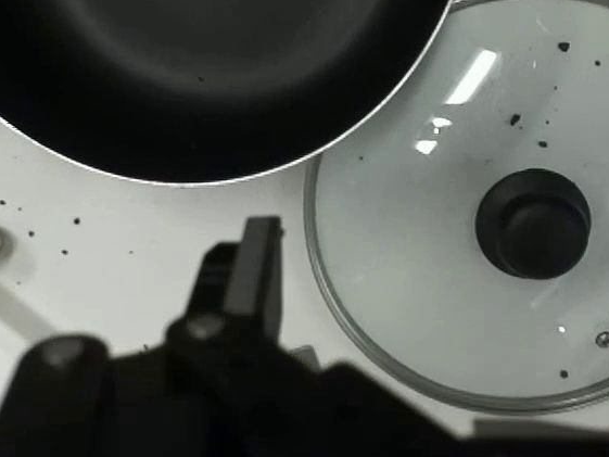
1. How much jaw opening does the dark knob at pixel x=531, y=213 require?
0.062 m
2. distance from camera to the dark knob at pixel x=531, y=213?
0.441 m
